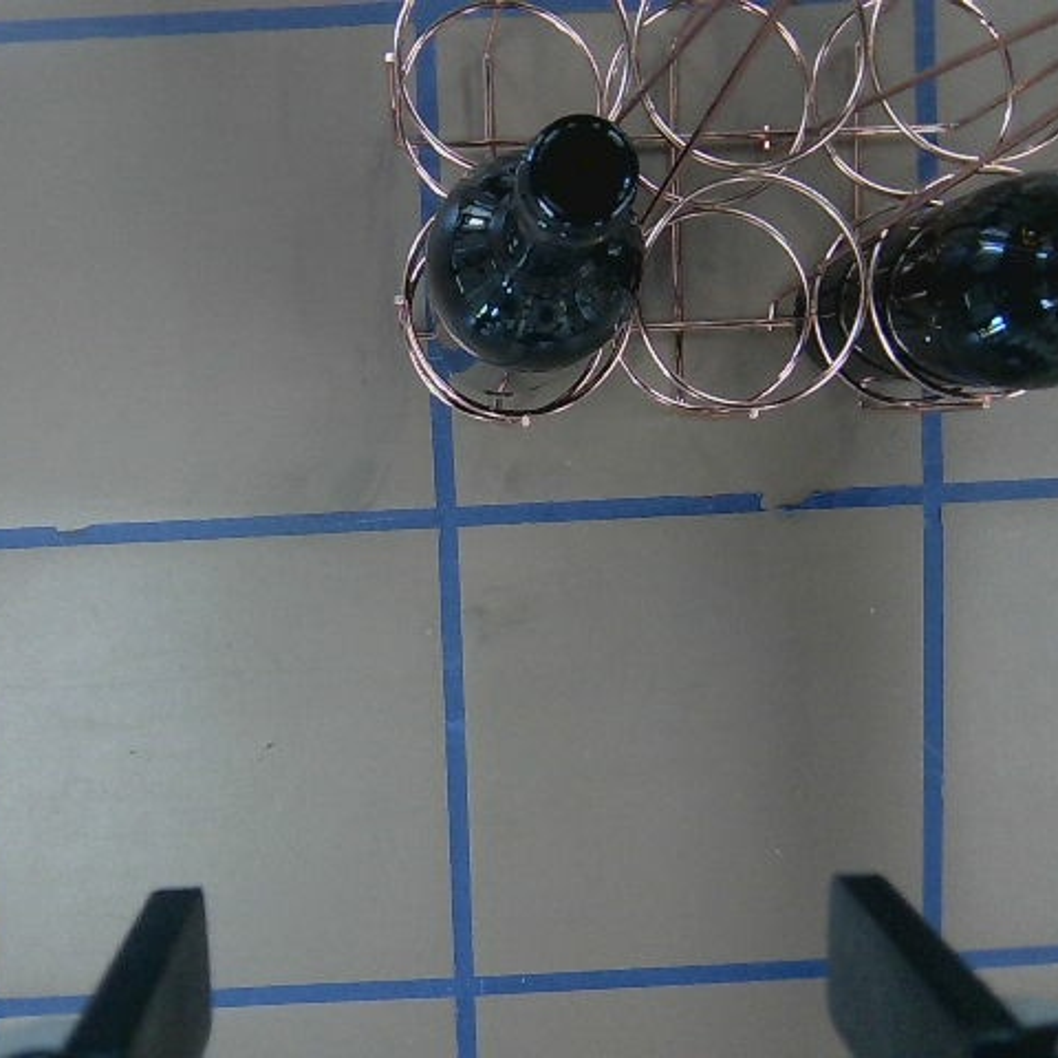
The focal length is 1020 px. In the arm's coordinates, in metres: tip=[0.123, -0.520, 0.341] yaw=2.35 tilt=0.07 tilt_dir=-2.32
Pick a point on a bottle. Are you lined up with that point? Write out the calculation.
Bottle: at (554, 210)
Going straight down, the gripper lands at: (463, 629)
Gap right in the image: about 0.016 m
Gap up in the image: about 0.130 m
Image right, in the arm's axes = (cos(yaw), sin(yaw)) = (cos(2.35), sin(2.35)) = (-0.703, 0.711)
Image up, in the arm's axes = (-sin(yaw), cos(yaw)) = (-0.711, -0.703)
Move = gap right * image right + gap up * image up = 0.016 * (-0.703, 0.711) + 0.130 * (-0.711, -0.703) = (-0.104, -0.080) m
Goal = tip + move = (0.123, -0.520) + (-0.104, -0.080) = (0.019, -0.600) m
Distance to move = sqrt((-0.104)^2 + (-0.080)^2) = 0.131 m
Lined up (within 0.02 m)? 0.131 >= 0.02, so no
